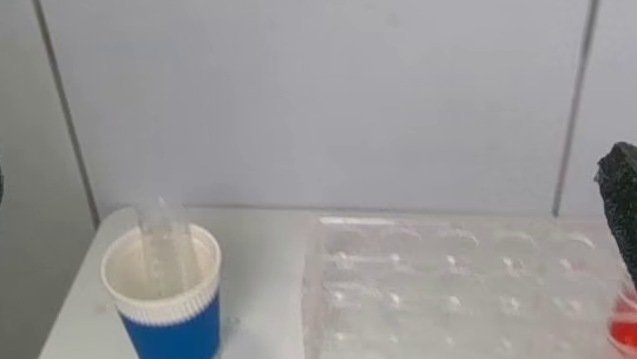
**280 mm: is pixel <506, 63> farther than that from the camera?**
yes

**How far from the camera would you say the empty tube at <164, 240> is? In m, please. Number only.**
0.52

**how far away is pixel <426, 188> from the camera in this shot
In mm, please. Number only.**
650

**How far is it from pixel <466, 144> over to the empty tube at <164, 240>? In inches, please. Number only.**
10

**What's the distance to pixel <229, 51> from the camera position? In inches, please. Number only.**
23

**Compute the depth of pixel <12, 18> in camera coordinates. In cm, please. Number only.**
60

